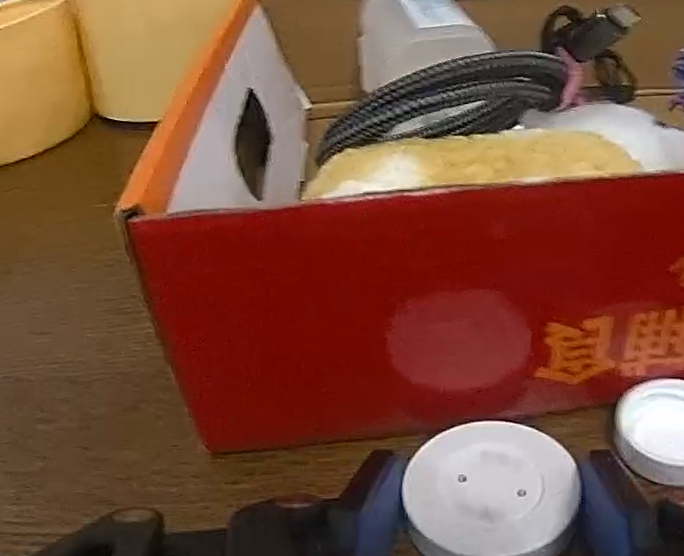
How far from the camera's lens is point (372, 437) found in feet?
0.607

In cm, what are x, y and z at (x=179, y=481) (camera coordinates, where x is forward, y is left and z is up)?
(18.5, 4.3, -5.1)

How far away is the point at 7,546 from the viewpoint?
172 millimetres

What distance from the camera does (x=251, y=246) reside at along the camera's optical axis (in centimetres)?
15.1

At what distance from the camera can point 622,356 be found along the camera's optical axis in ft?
0.560

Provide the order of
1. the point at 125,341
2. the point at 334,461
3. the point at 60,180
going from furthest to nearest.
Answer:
the point at 60,180
the point at 125,341
the point at 334,461

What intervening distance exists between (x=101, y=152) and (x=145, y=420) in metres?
0.215

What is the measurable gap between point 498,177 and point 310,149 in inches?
6.51

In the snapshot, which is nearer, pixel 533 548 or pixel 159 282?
pixel 533 548

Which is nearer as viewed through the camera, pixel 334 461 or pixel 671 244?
pixel 671 244

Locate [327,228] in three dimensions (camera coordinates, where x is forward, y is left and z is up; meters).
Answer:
(0.148, 0.003, 0.010)

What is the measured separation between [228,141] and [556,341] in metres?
0.120

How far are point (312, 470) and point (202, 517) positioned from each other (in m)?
0.030

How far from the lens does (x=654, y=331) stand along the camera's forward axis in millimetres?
166

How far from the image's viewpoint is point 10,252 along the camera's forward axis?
304 millimetres

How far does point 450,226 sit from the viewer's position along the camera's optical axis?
148 millimetres

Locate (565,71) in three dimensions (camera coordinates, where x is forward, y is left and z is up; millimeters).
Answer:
(226, -70, 67)

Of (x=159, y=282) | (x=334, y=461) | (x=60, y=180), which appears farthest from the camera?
(x=60, y=180)

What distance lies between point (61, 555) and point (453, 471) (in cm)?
8.4

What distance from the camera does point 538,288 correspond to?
0.157 meters

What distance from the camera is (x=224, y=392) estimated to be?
17.5cm

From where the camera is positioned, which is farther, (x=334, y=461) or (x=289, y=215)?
(x=334, y=461)
